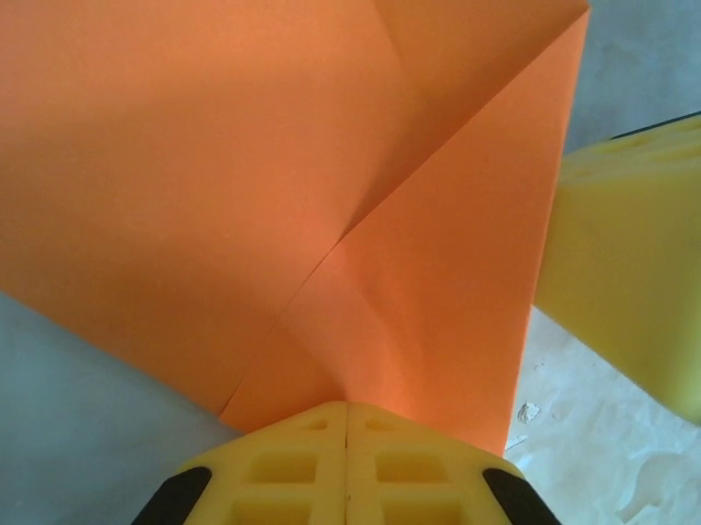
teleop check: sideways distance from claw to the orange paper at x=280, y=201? Left 0.013 m
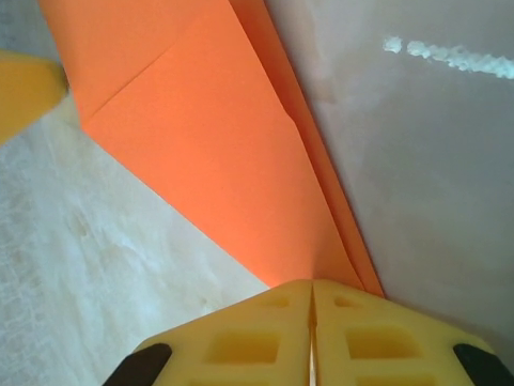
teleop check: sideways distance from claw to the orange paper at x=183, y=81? Left 0.034 m
